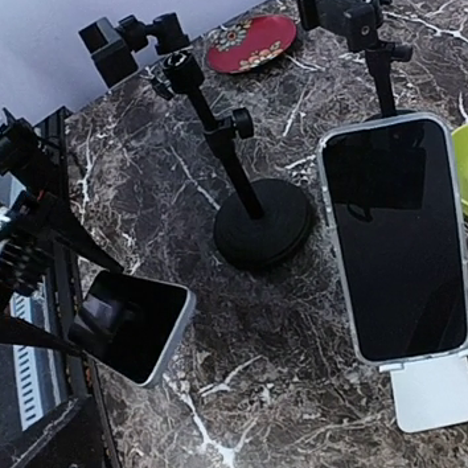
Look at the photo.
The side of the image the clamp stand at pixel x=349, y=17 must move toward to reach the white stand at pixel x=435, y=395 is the right.
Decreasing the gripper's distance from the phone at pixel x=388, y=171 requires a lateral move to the right.
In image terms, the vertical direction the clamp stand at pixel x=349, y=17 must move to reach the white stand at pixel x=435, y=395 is down.
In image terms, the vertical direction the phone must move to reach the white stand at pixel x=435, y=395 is down.
